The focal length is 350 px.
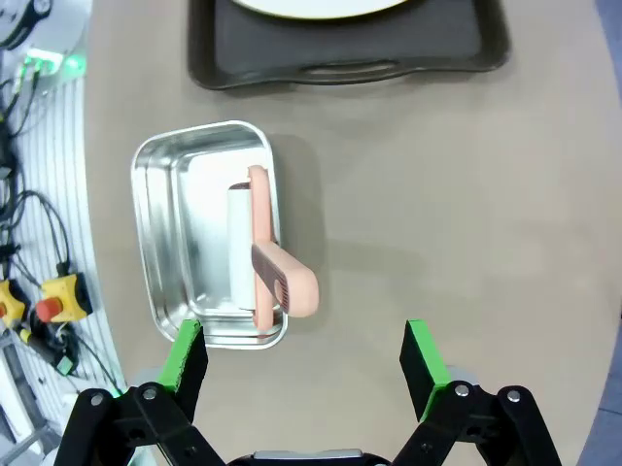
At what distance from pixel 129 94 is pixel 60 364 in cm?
53.6

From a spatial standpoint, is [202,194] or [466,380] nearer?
[466,380]

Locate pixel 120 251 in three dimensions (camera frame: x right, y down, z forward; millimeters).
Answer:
(-213, 14, 354)

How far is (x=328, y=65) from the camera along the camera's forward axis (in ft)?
0.945

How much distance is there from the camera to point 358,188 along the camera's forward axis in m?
0.302

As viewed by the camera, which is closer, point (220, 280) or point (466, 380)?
point (466, 380)

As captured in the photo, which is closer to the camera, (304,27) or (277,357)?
(304,27)

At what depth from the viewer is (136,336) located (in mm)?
368

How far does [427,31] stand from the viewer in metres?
0.266

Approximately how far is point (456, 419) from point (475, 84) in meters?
0.286

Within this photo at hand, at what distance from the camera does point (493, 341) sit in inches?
11.79

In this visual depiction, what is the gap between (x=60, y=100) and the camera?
19.70 inches

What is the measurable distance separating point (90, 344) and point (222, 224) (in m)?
0.474

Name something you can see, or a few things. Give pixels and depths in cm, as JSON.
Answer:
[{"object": "tray", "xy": [345, 59], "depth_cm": 28.5}, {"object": "pan", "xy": [170, 193], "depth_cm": 32.4}]

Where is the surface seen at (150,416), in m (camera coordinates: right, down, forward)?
(-0.044, 0.048, 0.080)

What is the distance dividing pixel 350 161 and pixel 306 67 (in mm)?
95

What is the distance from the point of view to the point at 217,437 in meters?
0.372

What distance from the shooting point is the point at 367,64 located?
0.282 m
